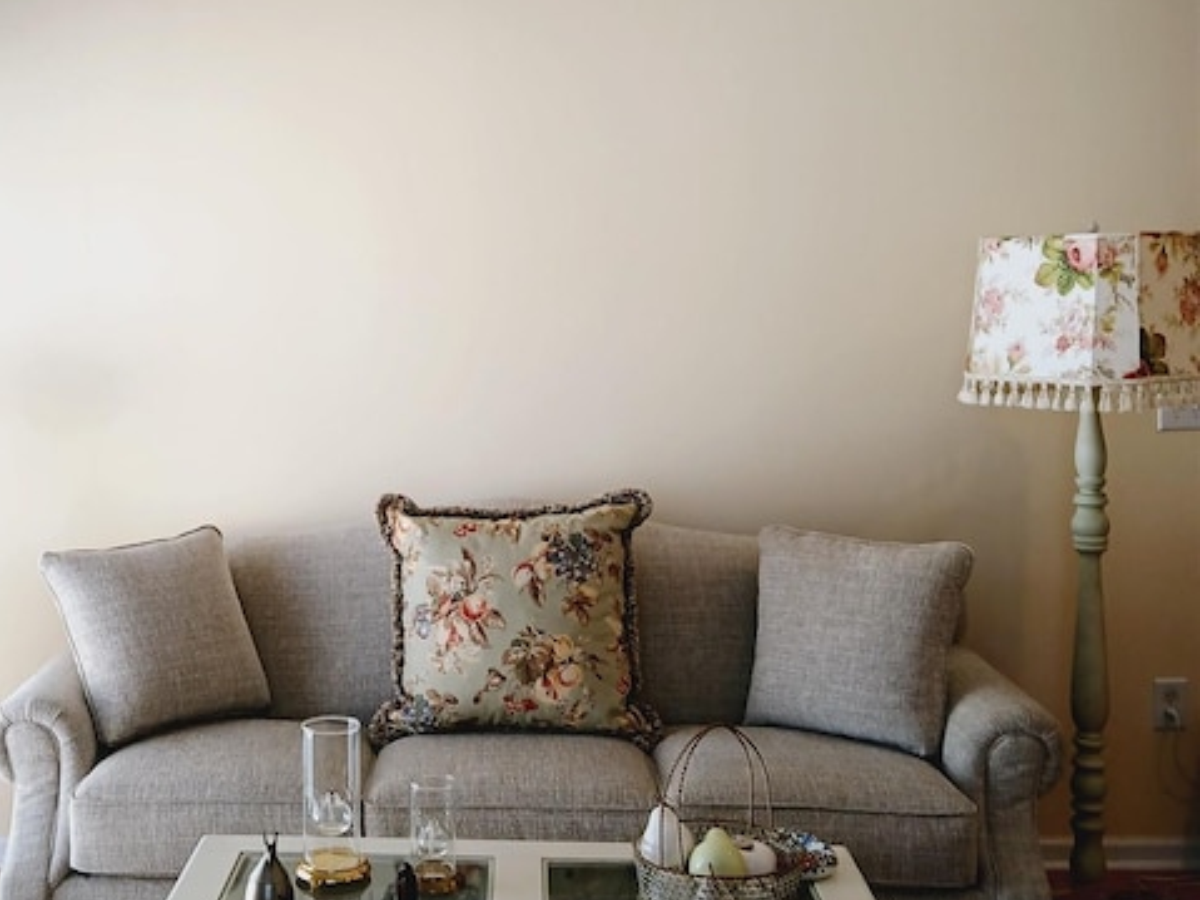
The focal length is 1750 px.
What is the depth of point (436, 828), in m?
2.795
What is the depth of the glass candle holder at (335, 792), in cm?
276.2
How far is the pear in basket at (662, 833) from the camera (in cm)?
260.7
